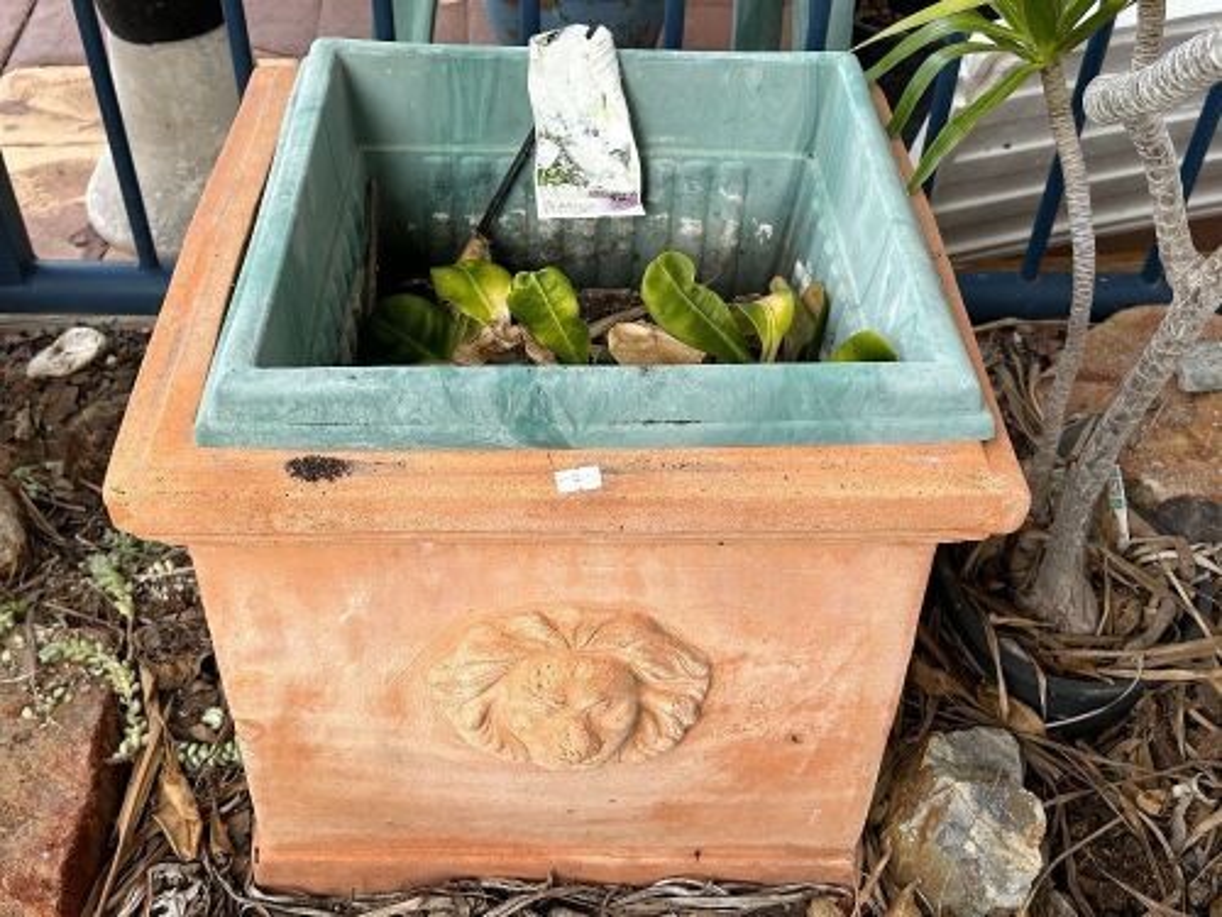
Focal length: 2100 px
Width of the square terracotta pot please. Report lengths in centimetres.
42.9 cm
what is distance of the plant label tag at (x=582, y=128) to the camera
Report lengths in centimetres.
120.7 cm
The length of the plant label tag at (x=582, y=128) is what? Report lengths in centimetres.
11.0 cm
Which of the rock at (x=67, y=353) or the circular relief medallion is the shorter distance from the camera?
The circular relief medallion
